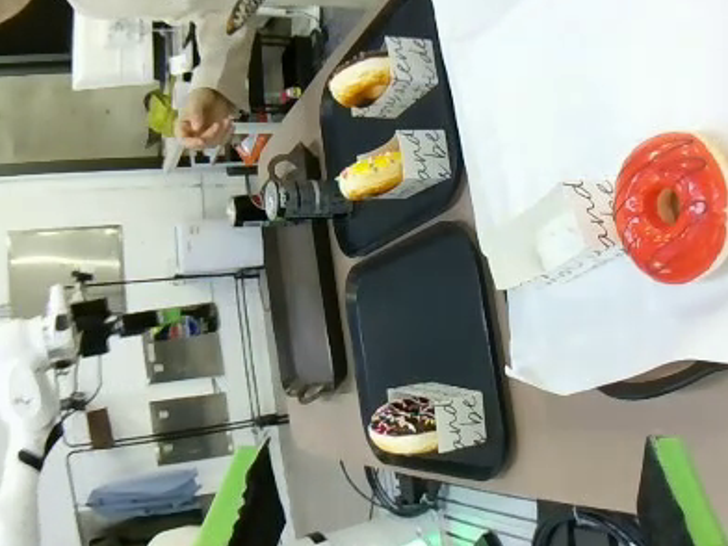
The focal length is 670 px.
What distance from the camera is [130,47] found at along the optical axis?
298.1 cm

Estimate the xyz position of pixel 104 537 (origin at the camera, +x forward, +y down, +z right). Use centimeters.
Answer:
(427.8, 184.8, -186.8)

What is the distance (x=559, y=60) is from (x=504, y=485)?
40.6cm

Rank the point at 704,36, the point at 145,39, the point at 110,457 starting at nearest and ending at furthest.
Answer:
the point at 704,36
the point at 145,39
the point at 110,457

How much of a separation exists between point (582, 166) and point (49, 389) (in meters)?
0.85

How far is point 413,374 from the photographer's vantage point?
0.79 metres

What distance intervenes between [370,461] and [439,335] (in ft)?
0.97

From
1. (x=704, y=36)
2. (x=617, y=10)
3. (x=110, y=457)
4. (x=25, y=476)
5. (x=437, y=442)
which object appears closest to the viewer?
(x=704, y=36)

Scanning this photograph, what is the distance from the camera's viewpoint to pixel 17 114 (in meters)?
4.62

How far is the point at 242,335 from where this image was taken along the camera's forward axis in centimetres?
482.2

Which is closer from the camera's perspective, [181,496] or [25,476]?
[25,476]

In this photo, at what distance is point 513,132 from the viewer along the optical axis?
521 mm

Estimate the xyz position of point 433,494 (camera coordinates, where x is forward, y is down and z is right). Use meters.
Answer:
(1.085, 0.373, 0.112)

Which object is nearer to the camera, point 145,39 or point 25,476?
point 25,476

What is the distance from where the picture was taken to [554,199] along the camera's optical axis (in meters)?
0.47

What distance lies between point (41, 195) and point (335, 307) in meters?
4.31

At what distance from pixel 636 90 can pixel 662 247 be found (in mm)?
111

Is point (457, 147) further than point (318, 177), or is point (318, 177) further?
point (318, 177)

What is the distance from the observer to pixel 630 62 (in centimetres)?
40.7

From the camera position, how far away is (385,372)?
86.2 cm

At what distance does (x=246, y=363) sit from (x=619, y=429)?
447.9 centimetres

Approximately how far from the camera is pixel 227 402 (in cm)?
471.4

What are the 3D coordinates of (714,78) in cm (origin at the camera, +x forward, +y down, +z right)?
(34.5, -11.5, 20.3)
